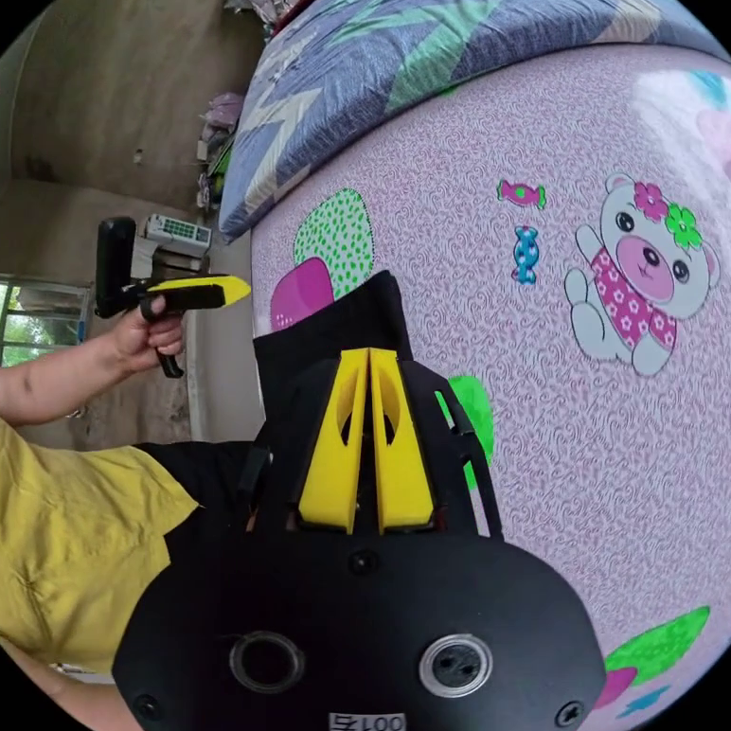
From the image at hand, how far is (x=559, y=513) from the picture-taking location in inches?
6.22

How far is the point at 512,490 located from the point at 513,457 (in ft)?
0.09

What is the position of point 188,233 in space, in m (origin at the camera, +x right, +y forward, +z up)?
(-2.025, 2.416, 1.505)

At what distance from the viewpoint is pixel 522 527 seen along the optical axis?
0.17 m

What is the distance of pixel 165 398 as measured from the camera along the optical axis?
7.669ft

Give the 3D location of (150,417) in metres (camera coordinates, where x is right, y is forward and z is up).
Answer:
(-2.214, 2.174, -0.551)

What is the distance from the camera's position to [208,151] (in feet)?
6.03

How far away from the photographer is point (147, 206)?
2.31 m

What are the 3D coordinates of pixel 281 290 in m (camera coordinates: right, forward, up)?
(-0.128, 0.383, 0.115)

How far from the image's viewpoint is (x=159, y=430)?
2216mm

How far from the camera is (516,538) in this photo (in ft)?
0.58

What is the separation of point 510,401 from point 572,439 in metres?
0.06

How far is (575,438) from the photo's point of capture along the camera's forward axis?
0.516 ft

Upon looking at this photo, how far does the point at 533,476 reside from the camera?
0.574 ft
